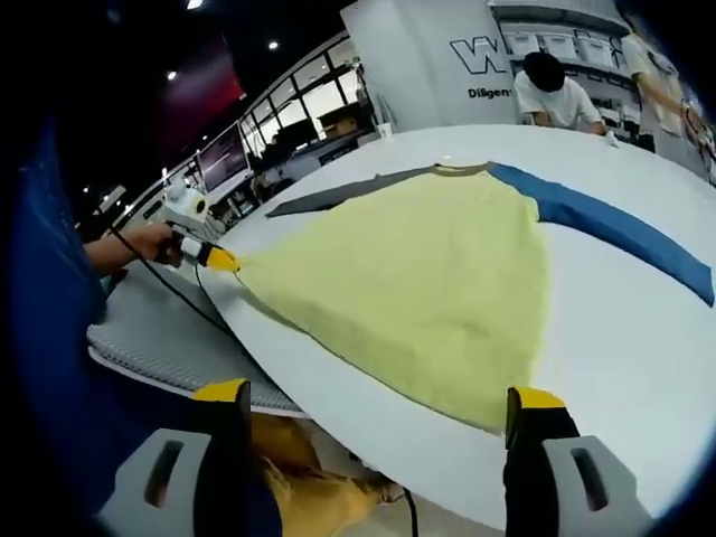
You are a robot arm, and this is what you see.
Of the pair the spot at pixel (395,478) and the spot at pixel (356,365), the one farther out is the spot at pixel (356,365).
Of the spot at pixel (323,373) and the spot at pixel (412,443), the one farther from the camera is the spot at pixel (323,373).
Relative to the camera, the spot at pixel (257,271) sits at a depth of 351 mm.
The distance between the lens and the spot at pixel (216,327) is 281 mm.
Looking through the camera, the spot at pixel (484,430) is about 108 mm away.
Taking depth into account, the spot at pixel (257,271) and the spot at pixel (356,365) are 258 mm apart.
